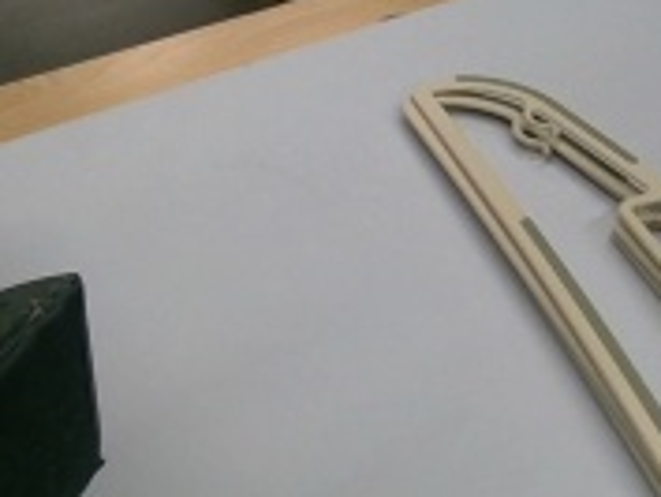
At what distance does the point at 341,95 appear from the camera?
0.473 metres

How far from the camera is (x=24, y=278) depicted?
1.168ft

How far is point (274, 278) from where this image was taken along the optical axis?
35.5 centimetres

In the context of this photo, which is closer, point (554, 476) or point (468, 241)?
point (554, 476)

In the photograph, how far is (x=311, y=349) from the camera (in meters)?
0.324

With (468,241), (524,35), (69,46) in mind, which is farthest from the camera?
(69,46)

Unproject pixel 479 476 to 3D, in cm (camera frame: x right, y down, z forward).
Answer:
(5.3, 8.0, 28.0)

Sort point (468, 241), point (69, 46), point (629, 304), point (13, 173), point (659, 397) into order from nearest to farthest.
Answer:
point (659, 397) < point (629, 304) < point (468, 241) < point (13, 173) < point (69, 46)

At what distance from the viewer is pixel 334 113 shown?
0.456 meters

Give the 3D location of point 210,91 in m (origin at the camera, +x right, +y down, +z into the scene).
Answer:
(-0.068, -0.091, 0.473)

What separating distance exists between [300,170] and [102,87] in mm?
168

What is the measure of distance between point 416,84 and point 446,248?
15.0cm

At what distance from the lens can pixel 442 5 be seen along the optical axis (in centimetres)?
56.7

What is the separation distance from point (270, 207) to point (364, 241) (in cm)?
5.1

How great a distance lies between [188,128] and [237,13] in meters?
1.497

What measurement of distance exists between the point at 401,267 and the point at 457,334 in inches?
1.81

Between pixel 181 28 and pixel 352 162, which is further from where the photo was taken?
pixel 181 28

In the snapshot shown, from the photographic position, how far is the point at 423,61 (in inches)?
19.89

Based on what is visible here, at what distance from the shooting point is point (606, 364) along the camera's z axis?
0.313 metres

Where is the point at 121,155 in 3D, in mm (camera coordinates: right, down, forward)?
(-107, -48, 424)

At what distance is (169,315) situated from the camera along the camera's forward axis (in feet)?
1.108

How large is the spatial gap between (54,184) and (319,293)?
0.152 meters

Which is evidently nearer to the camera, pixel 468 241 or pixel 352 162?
pixel 468 241
